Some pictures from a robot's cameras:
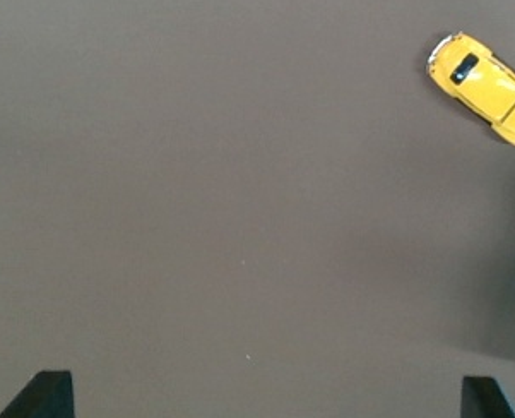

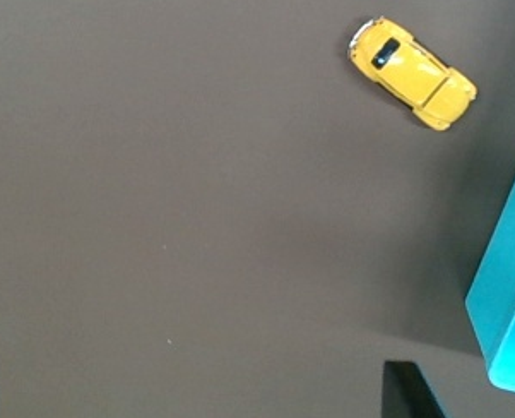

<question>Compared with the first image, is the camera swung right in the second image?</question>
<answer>yes</answer>
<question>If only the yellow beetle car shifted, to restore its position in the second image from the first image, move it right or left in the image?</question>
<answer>left</answer>
